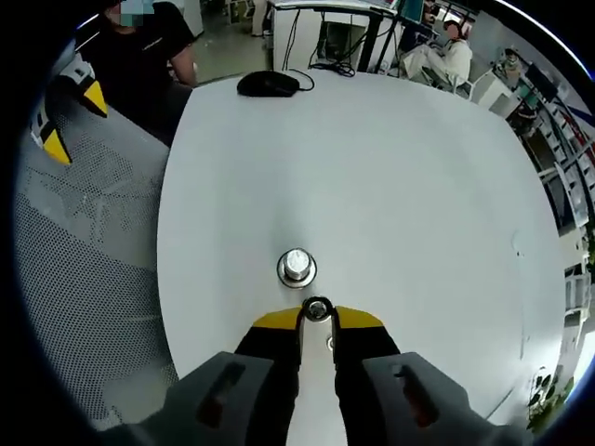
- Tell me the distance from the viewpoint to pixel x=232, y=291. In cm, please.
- I'd say 18.1 centimetres.
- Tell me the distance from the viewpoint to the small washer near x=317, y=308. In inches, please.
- I'd estimate 4.8 inches.
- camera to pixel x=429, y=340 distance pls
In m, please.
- Looks like 0.173 metres.
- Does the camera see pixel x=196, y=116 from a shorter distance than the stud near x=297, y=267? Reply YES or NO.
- NO
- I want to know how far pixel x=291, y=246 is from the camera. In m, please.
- The camera is 0.203 metres from pixel x=291, y=246.
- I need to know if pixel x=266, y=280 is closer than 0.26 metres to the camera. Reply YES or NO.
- YES
